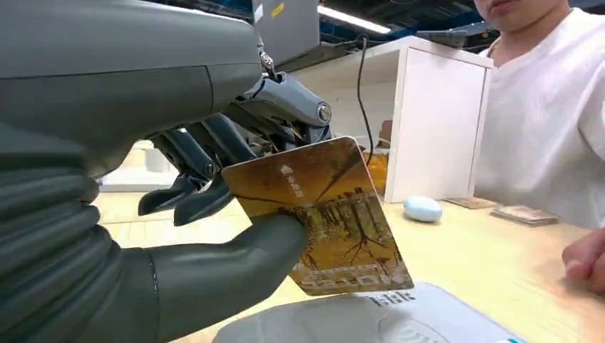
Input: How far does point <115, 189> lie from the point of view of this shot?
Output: 44.8cm
